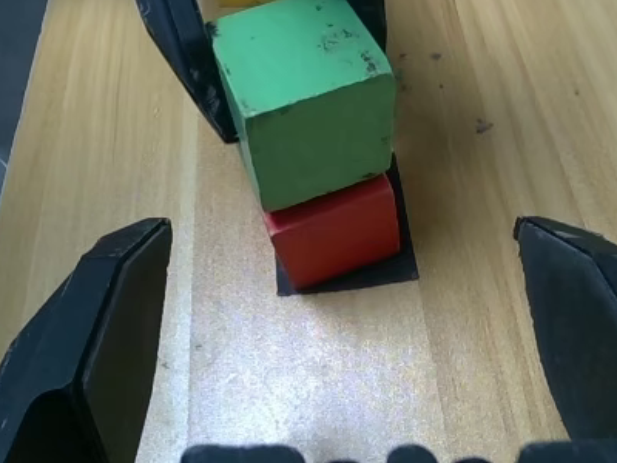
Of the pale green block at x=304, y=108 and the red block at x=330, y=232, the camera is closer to the pale green block.
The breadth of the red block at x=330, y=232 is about 4.0 cm.
